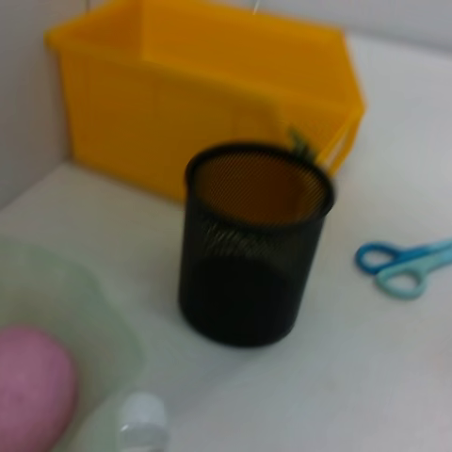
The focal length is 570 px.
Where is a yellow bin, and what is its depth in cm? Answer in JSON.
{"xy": [169, 79], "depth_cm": 39.7}
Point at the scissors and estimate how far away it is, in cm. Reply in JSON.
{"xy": [413, 263], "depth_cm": 41.1}
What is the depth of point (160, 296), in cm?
39.0
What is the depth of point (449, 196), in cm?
48.7
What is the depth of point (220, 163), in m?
0.353
